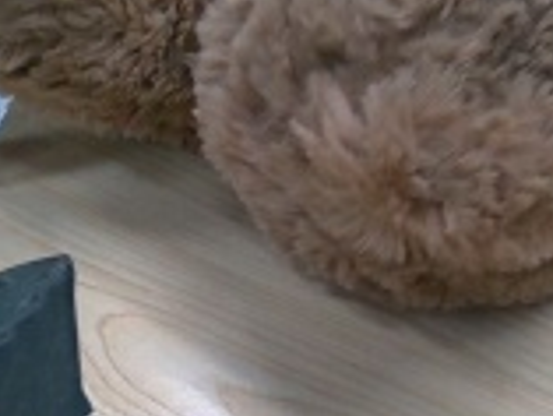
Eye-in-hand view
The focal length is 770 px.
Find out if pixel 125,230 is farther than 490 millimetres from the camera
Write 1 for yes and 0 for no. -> 0
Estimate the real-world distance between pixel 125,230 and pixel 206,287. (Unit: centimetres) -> 3.9 centimetres
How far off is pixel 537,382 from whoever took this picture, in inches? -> 7.2 inches
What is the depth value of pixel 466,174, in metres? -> 0.166 metres
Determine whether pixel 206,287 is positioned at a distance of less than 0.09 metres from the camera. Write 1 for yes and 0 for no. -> 0
